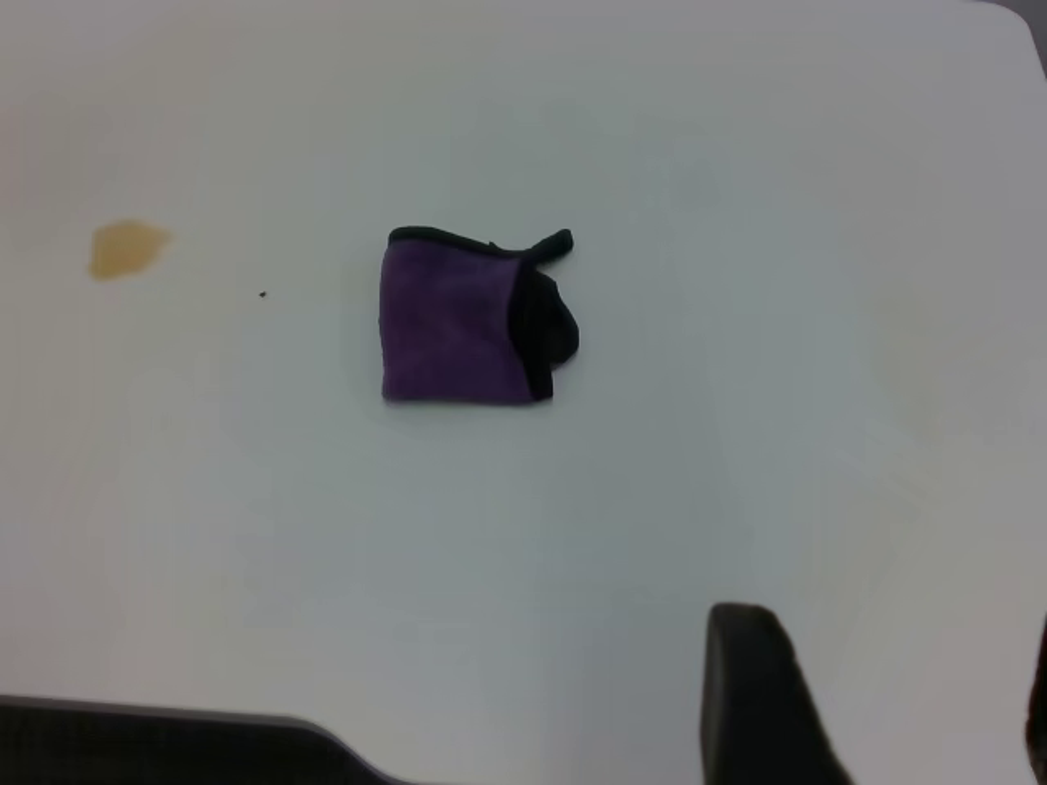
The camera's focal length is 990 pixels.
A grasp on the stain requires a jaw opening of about 5 cm.
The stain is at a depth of 61 cm.
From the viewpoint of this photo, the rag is 57 cm away.
